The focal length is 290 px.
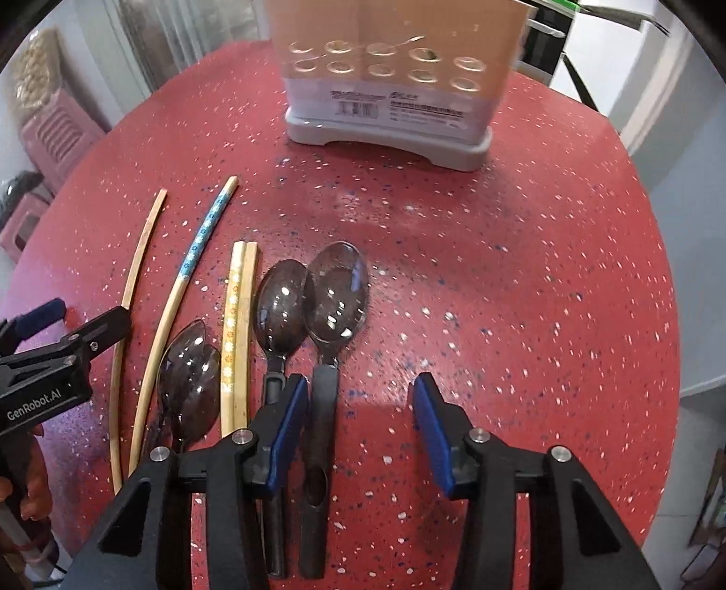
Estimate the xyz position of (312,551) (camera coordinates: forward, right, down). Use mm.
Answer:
(89, -22, 115)

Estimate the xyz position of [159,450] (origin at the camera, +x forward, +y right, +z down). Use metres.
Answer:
(0.060, -0.060, 0.045)

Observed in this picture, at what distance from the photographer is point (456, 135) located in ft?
0.533

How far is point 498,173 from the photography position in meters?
0.188

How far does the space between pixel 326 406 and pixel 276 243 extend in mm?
95

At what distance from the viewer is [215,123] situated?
22.7 cm

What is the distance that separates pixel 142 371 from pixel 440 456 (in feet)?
0.531

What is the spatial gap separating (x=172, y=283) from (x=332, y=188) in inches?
4.67

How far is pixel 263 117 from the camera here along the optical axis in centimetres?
22.3

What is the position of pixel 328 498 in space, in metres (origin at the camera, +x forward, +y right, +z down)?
(0.104, -0.015, 0.090)

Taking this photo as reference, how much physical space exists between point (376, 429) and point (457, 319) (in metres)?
0.067

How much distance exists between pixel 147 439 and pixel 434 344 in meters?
0.161

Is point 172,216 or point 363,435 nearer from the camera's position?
point 363,435

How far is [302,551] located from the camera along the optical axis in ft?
0.294

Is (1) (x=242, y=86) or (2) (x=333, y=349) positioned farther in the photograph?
(1) (x=242, y=86)

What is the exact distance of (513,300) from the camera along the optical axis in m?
0.145

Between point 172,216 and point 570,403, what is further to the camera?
point 172,216

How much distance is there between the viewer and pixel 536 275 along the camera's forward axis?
0.152 m

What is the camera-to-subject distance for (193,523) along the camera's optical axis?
0.094m

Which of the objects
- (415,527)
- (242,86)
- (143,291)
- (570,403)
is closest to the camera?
(415,527)

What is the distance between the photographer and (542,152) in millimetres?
206

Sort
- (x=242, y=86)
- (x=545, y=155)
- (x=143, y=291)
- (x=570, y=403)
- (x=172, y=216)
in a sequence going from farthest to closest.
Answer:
(x=242, y=86), (x=545, y=155), (x=172, y=216), (x=143, y=291), (x=570, y=403)

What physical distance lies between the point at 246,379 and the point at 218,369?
0.061ft
